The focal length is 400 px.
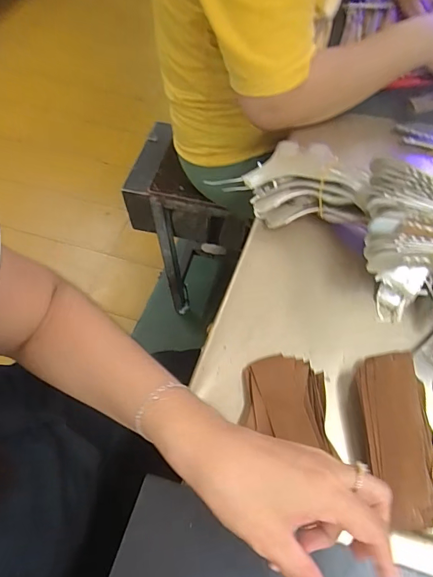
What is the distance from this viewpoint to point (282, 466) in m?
0.224

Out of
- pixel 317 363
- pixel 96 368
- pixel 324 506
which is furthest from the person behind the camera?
pixel 317 363

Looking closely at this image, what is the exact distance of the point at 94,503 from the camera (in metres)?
0.401

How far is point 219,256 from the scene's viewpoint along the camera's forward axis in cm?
119.4

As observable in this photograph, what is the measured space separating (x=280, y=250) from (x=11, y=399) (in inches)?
12.75

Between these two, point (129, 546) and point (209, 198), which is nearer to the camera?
point (129, 546)

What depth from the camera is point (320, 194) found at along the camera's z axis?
0.445 meters

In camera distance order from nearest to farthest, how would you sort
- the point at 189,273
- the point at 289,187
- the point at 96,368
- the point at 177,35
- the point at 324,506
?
the point at 324,506 < the point at 96,368 < the point at 289,187 < the point at 177,35 < the point at 189,273

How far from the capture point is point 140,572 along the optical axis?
29.0cm

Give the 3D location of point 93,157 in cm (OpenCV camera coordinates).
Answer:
(-48.9, -52.0, 164.5)

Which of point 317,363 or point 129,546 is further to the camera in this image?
point 317,363

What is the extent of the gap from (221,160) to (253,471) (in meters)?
0.570

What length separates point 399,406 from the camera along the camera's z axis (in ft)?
1.043

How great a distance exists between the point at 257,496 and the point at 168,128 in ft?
2.963

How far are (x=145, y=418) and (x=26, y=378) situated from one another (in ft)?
0.758

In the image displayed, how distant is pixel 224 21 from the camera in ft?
1.558

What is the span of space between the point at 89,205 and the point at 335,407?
1.376m

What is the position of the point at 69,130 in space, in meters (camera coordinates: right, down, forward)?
(-0.608, -0.651, 1.723)

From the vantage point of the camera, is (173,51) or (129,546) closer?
(129,546)

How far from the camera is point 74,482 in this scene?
0.399m

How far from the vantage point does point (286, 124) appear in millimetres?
529

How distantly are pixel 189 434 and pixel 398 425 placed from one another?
0.589 feet

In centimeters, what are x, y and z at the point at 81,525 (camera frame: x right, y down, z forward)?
(-13.3, 23.5, 39.0)
